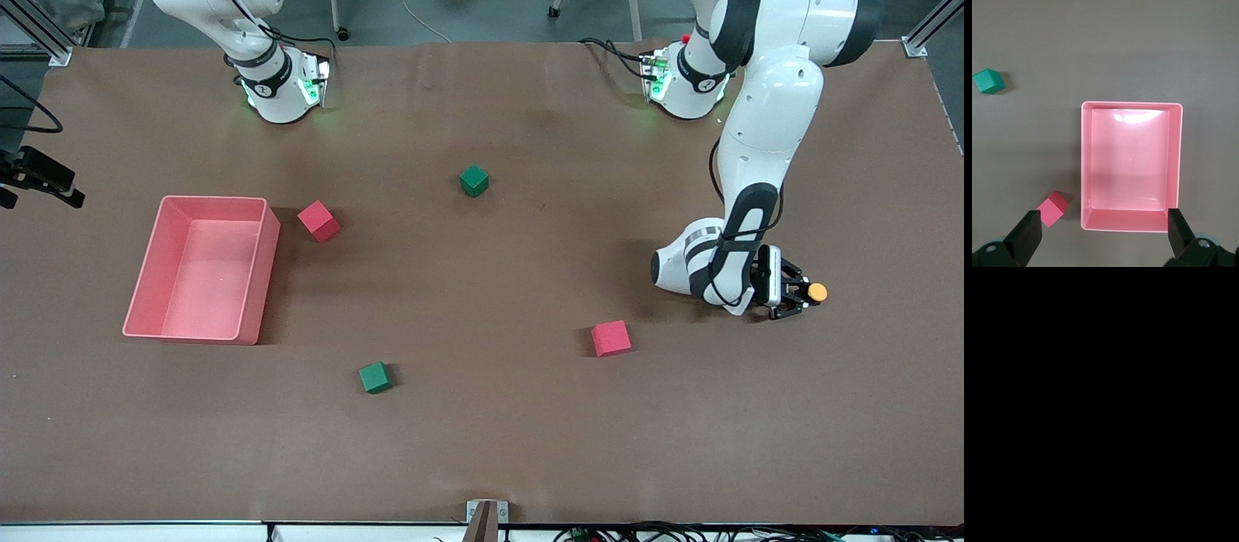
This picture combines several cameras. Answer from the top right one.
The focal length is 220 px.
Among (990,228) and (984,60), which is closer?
(984,60)

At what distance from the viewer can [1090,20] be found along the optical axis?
1.936 ft

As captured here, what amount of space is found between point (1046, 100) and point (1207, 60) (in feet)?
1.523

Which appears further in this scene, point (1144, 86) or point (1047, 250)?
point (1047, 250)

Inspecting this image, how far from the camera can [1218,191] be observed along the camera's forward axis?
0.602 m

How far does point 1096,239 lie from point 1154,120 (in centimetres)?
39.6

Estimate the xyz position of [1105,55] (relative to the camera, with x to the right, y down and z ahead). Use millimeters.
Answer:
(0, -214, 596)

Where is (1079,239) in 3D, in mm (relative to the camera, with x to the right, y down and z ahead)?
(-77, 321, 653)

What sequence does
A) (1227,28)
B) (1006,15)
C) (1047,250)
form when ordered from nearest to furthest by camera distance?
(1227,28), (1006,15), (1047,250)

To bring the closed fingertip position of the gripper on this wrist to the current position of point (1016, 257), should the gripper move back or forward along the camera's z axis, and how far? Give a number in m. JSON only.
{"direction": "back", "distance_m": 0.046}

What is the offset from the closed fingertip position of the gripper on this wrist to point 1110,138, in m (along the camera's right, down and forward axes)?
(0.015, -0.045, 0.452)

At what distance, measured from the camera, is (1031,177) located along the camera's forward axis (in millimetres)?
648

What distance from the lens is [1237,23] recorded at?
555 millimetres

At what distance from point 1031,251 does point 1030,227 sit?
1.5cm

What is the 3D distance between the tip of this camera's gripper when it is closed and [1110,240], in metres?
0.548

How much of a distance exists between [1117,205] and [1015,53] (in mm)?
522

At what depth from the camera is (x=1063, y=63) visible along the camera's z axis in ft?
1.995

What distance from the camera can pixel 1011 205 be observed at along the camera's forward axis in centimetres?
66.2

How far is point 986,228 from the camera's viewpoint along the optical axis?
2.218ft

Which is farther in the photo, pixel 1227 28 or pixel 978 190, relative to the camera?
pixel 978 190

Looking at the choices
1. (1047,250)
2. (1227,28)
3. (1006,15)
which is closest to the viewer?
(1227,28)

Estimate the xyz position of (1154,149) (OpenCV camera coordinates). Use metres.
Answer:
(0.139, 0.045, 0.607)

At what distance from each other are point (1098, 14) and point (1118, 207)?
548 millimetres

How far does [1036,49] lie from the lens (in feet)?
2.004

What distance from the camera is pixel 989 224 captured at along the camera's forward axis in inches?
26.52

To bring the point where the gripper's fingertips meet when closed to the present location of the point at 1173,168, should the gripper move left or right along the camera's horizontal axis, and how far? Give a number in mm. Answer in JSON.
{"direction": "right", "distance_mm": 178}

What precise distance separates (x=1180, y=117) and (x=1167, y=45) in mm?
219
